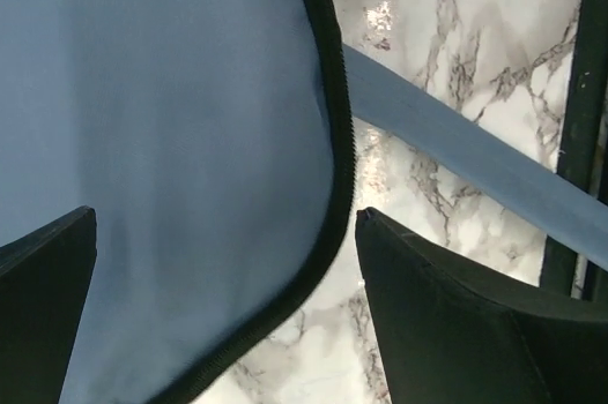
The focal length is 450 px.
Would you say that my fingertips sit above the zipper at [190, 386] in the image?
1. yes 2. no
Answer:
1
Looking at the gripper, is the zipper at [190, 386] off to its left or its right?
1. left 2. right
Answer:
1
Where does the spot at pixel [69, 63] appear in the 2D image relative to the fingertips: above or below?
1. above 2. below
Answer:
1
